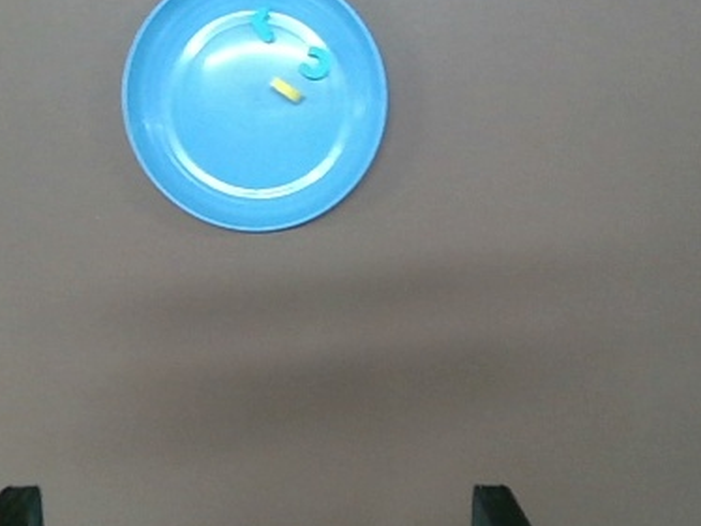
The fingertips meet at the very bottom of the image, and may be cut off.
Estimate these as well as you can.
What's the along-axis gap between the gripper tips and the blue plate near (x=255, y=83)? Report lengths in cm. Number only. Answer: 40.8
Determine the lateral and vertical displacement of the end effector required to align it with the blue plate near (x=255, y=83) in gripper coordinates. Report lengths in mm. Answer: left 29 and up 138
